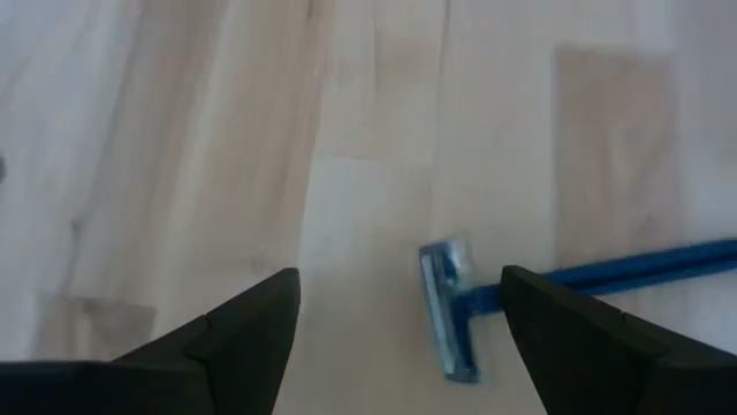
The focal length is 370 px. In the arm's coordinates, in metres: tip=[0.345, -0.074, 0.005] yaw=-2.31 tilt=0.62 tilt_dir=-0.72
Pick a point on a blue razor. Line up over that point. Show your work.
Blue razor: at (448, 310)
Going straight down, the gripper lands at: (401, 281)
Error right in the image ≈ 0.014 m
Error up in the image ≈ -0.010 m
Image right, in the arm's axes = (cos(yaw), sin(yaw)) = (cos(-2.31), sin(-2.31)) = (-0.674, -0.739)
Image up, in the arm's axes = (-sin(yaw), cos(yaw)) = (0.739, -0.674)
Move = error right · image right + error up · image up = 0.014 · (-0.674, -0.739) + (-0.010) · (0.739, -0.674) = (-0.017, -0.004) m
New position = tip + move = (0.345, -0.074) + (-0.017, -0.004) = (0.328, -0.078) m
Distance to move = √((-0.017)² + (-0.004)²) = 0.017 m
Lined up before moving (within 0.02 m)? 0.017 < 0.02, so yes
